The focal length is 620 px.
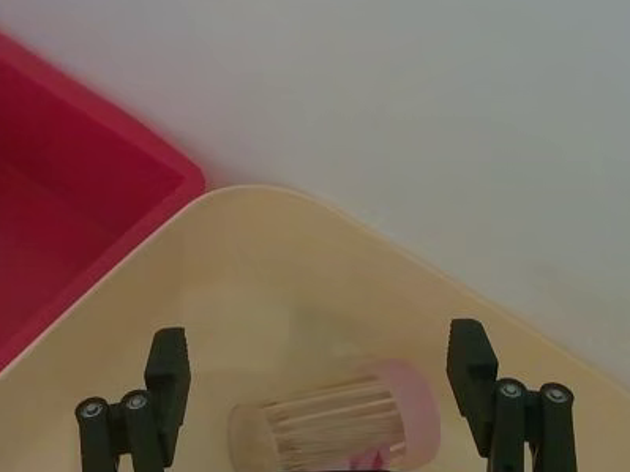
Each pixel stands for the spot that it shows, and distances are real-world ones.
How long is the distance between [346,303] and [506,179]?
9.7 cm

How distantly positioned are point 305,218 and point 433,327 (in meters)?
0.075

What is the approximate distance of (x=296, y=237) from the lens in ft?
0.931

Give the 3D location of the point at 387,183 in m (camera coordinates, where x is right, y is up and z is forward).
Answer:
(0.031, 0.023, 0.266)

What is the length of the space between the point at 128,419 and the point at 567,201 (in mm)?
174

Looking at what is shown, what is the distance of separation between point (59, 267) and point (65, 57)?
10.8cm

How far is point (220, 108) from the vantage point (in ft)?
0.933

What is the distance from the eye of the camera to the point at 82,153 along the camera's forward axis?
0.287m

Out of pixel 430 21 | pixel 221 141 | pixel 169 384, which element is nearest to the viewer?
pixel 169 384

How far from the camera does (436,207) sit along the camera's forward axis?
26.1cm

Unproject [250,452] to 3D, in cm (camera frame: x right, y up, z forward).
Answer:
(-2.6, -8.5, 24.9)

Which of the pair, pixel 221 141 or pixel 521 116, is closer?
pixel 521 116

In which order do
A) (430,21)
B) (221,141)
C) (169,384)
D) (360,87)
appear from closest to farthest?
(169,384) → (430,21) → (360,87) → (221,141)

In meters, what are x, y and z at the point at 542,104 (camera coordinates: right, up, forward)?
(0.079, 0.046, 0.216)

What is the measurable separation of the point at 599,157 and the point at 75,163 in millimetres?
227

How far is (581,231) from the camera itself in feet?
0.775

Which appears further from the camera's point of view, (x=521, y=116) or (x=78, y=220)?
(x=78, y=220)

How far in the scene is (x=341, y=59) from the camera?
242 millimetres

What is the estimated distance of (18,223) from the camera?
0.961 feet

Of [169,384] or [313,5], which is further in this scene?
[313,5]

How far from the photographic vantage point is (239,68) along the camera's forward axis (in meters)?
0.268

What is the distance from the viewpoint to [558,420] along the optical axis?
5.58 inches

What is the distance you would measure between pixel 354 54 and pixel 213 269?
123 millimetres
